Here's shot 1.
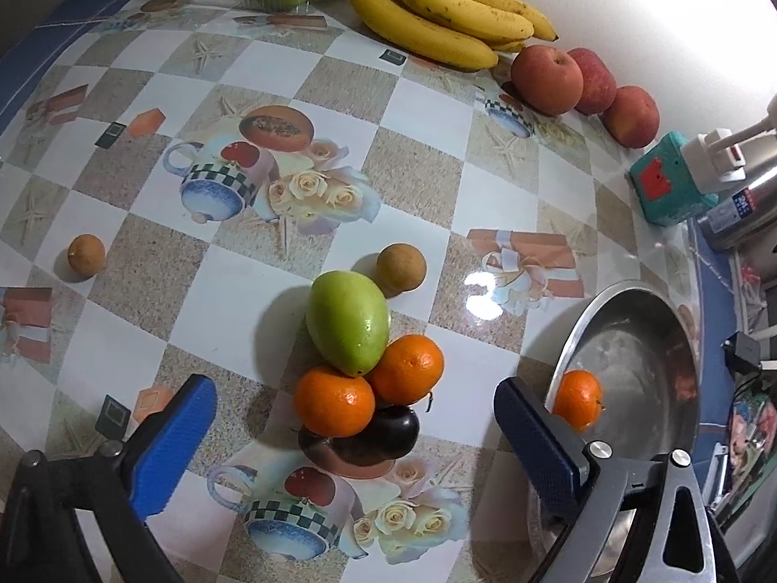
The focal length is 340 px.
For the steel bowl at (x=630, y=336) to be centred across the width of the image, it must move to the left.
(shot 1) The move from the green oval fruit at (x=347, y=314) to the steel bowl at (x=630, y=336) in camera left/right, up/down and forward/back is 23.5 centimeters right, 3.3 centimeters down and 6.3 centimeters forward.
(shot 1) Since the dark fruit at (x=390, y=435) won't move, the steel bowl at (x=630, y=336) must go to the left in the image to meet it.
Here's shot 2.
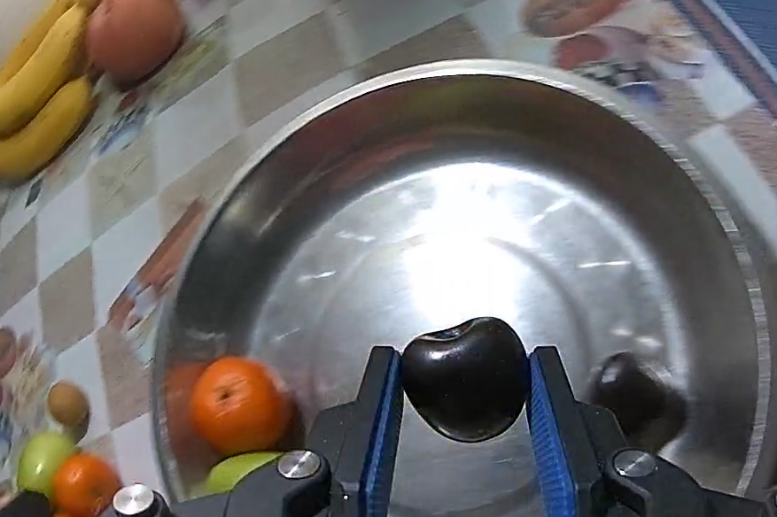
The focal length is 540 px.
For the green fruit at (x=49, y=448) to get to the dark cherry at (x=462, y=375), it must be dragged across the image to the right.
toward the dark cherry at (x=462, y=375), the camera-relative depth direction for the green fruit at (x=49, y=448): closer
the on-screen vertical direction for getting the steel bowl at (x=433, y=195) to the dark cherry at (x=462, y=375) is down
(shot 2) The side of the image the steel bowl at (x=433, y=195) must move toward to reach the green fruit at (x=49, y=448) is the left.
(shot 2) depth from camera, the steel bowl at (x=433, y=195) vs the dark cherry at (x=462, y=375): farther
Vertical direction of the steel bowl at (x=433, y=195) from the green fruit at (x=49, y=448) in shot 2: up
